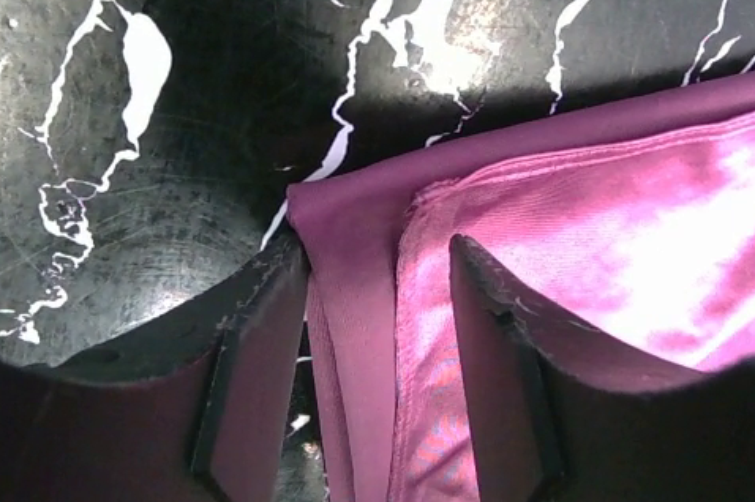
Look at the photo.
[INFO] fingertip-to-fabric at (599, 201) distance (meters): 0.06
